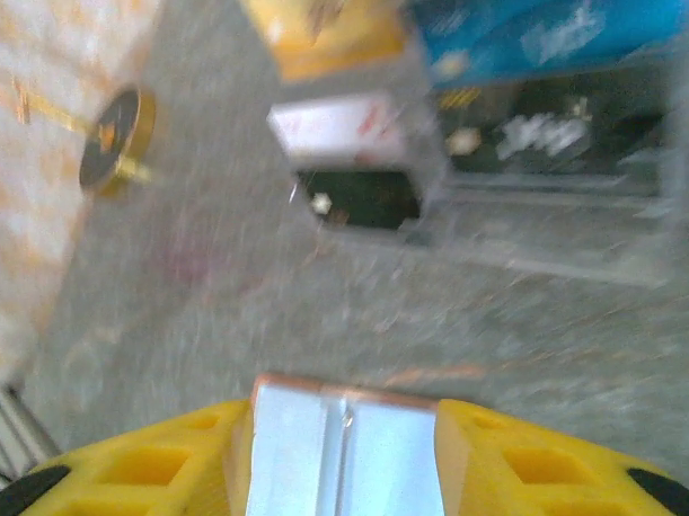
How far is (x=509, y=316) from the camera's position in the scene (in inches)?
8.15

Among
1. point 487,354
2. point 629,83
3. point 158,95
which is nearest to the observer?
point 629,83

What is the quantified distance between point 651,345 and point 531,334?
45 mm

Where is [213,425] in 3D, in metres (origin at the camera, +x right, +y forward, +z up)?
(-0.023, 0.078, -0.030)

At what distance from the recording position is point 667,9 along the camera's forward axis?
0.13m

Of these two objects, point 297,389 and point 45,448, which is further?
point 45,448

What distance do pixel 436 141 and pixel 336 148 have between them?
0.202 ft

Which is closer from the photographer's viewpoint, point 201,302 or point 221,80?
point 201,302

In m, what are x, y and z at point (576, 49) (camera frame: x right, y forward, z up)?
(0.078, 0.147, 0.071)

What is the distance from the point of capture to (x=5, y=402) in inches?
22.51

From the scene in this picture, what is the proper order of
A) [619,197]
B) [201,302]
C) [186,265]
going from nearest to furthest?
[619,197] < [201,302] < [186,265]

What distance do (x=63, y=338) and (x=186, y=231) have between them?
248 mm

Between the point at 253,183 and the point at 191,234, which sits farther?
the point at 191,234

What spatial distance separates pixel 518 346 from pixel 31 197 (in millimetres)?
682

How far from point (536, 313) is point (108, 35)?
2.438 feet

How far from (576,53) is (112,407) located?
0.45 meters

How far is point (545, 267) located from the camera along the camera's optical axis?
20.2cm

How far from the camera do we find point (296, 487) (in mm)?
249

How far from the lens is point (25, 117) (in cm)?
60.2

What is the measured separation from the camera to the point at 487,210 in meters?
0.23

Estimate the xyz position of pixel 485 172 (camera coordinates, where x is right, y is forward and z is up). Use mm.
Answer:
(62, 194, 38)

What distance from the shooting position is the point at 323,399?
0.839 feet

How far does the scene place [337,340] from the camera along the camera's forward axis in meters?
0.27
